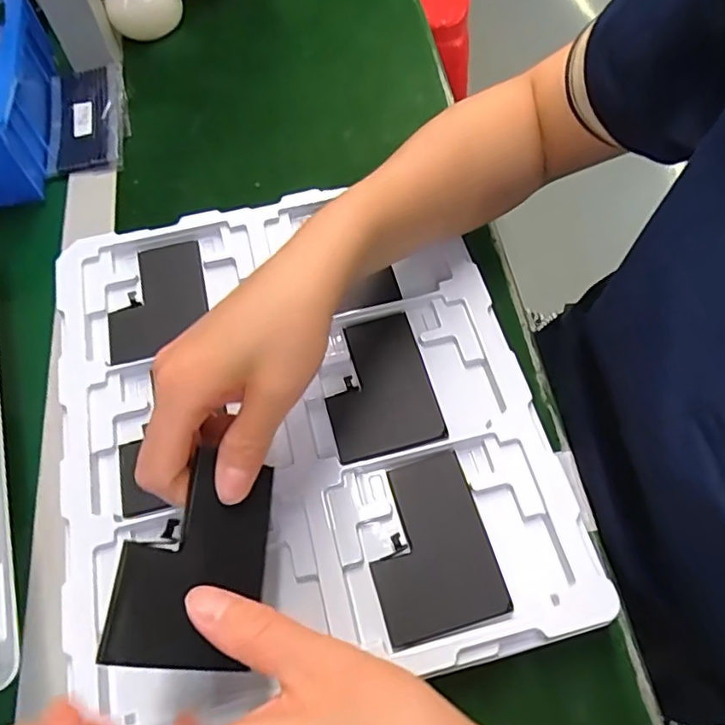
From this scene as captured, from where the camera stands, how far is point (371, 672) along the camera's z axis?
0.663 feet

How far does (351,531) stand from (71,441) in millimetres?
176

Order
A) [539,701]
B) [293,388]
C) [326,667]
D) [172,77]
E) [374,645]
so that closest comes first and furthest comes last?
[326,667]
[293,388]
[374,645]
[539,701]
[172,77]

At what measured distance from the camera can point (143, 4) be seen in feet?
1.750

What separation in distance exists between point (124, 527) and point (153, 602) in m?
0.106

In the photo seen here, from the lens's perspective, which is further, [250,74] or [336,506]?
[250,74]

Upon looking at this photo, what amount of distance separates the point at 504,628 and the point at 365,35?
53.3 cm

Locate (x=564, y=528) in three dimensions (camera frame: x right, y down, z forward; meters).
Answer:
(0.110, 0.090, 0.317)

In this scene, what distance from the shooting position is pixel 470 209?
364 mm

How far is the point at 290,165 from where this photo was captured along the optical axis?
20.42 inches

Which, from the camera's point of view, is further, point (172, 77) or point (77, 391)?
point (172, 77)

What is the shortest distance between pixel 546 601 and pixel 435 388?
134 mm

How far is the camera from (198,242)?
41.6 cm

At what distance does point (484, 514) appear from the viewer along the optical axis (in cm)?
33.1

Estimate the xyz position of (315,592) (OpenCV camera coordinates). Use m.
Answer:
(-0.025, 0.124, 0.312)

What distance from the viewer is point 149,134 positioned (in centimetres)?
48.7

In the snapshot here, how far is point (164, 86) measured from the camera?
0.517m

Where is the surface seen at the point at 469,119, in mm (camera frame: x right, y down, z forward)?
(66, -150, 356)

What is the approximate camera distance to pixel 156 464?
0.811 feet

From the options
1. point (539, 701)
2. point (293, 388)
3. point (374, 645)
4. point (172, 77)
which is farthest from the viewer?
point (172, 77)

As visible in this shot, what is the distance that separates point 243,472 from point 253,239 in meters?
0.209

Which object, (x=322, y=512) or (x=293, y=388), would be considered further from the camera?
(x=322, y=512)

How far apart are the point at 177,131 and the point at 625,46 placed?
35.7 cm
